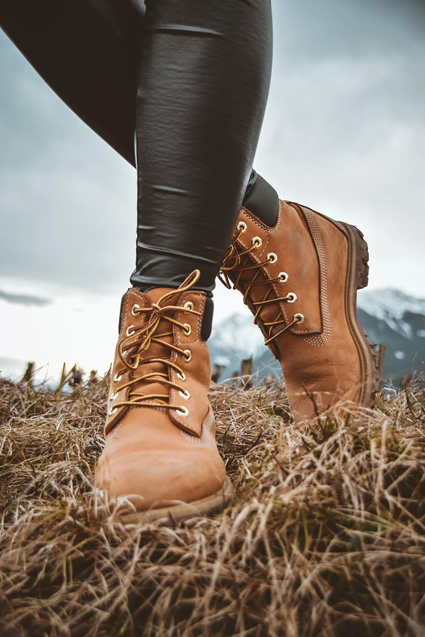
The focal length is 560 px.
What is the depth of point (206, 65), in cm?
40.9
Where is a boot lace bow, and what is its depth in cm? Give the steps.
Position in the image: (143, 345)
Edges: (137, 406), (195, 270)
Apparent size = sqrt((195 - 137)^2 + (406 - 270)^2) = 148 px
Real size ≈ 11.4 cm
Distance = focal length * real size / apparent size = 560 * 11.4 / 148 = 43.1 cm
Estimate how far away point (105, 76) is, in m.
0.51
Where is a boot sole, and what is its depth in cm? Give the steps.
Position in the image: (351, 313)
Edges: (351, 225), (369, 406)
Apparent size = sqrt((369 - 351)^2 + (406 - 225)^2) = 182 px
Real size ≈ 19.0 cm
Distance = focal length * real size / apparent size = 560 * 19.0 / 182 = 58.5 cm
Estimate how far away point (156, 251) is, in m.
0.42
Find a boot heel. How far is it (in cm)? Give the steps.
Position in the image: (360, 258)
Edges: (354, 225), (364, 286)
Apparent size = sqrt((364 - 354)^2 + (286 - 225)^2) = 62 px
Real size ≈ 6.8 cm
Distance = focal length * real size / apparent size = 560 * 6.8 / 62 = 61.4 cm
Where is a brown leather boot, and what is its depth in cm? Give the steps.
Position in the image: (162, 410)
Edges: (160, 290), (169, 521)
Apparent size = sqrt((169 - 160)^2 + (521 - 290)^2) = 231 px
Real size ≈ 17.0 cm
Distance = focal length * real size / apparent size = 560 * 17.0 / 231 = 41.2 cm
